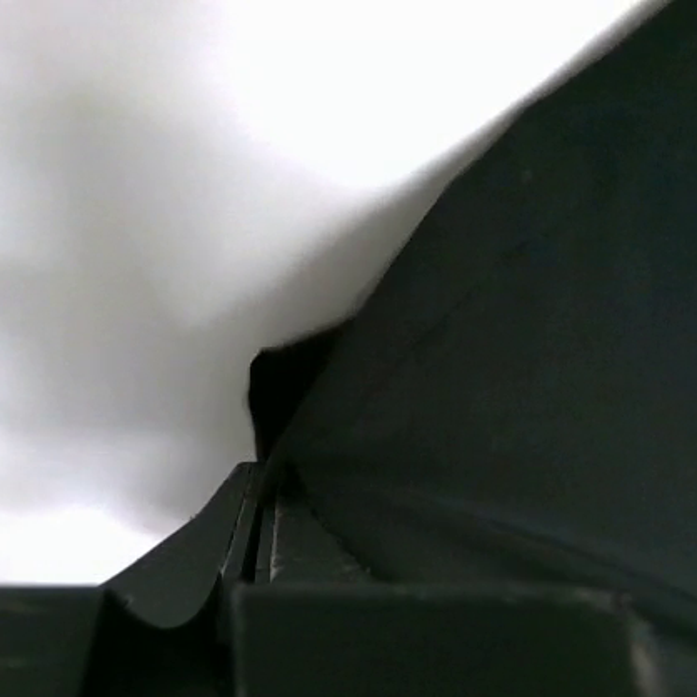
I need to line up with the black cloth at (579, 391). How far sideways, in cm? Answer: right by 7.9 cm
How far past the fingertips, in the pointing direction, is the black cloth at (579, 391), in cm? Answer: 2.7 cm
